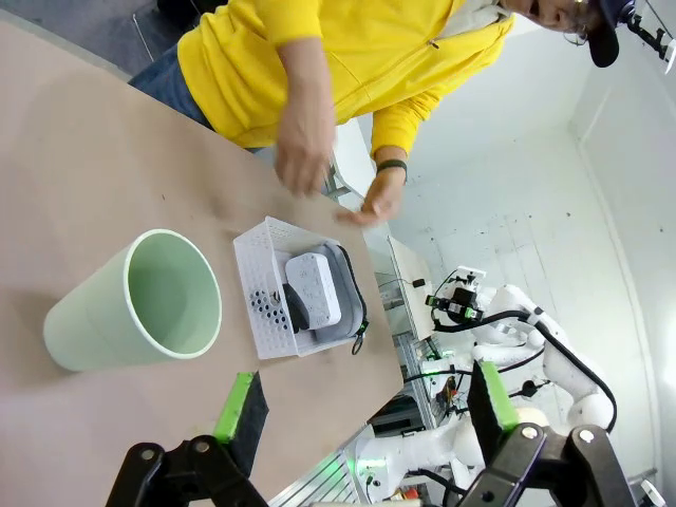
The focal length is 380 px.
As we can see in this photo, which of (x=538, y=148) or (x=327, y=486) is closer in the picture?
(x=327, y=486)

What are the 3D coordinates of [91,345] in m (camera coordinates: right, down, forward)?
(-0.174, 0.061, 0.226)

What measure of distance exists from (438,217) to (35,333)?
363.3 cm

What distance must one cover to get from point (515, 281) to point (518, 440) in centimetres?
360.2

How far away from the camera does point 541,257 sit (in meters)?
3.232

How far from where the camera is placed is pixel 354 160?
154.1 centimetres

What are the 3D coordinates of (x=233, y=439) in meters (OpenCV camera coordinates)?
(-0.030, 0.052, 0.099)

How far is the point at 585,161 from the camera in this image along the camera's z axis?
311.1cm

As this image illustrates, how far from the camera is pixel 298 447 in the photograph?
0.559 m

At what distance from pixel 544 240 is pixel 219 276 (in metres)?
3.434

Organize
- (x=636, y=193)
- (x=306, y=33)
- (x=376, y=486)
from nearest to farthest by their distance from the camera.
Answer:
1. (x=306, y=33)
2. (x=376, y=486)
3. (x=636, y=193)

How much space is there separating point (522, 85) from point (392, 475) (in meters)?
2.787

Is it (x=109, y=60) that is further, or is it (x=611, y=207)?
(x=611, y=207)

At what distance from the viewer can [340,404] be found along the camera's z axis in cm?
73.7

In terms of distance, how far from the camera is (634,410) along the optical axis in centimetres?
265.4

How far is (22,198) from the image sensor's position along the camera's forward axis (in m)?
0.273

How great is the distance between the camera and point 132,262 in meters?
0.257

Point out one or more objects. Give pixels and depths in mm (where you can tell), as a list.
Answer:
- basket [259, 301]: 554 mm
- cup [138, 301]
